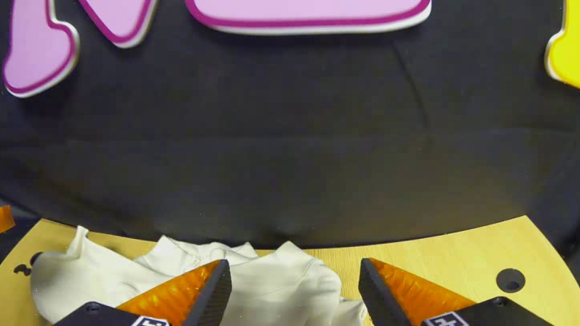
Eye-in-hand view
<question>I'm checking: the table at pixel [474, 259] further than 0.7 m from the camera?</question>
<answer>Nope</answer>
<question>Tell me the distance from the camera to the point at [463, 24]. Measure in meters. Number only.</question>
<answer>0.141</answer>
<question>Depth of the point at [367, 93] from the viewer? Measure in meters. Number only.</question>
<answer>0.182</answer>
<question>Work out whether the point at [330, 7] or the point at [469, 219] is the more distant one.</question>
<answer>point at [469, 219]</answer>
